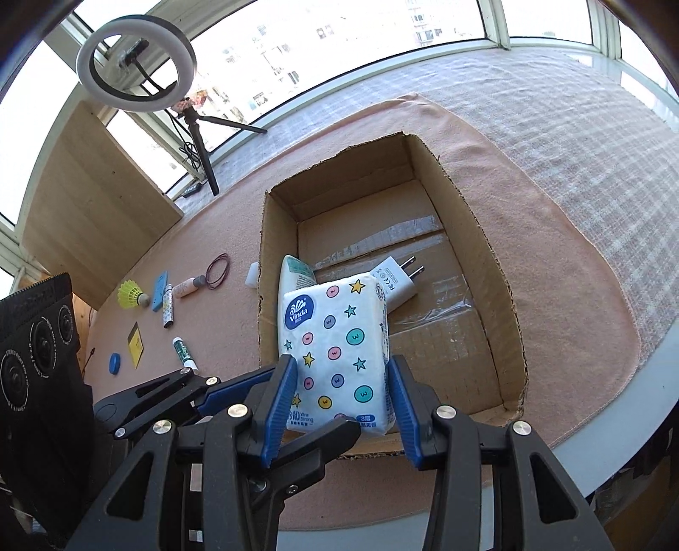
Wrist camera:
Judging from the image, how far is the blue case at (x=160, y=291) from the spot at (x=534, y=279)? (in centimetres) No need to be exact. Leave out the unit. 53
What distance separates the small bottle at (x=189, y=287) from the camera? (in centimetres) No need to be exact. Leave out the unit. 34
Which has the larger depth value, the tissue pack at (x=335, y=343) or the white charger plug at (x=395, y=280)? white charger plug
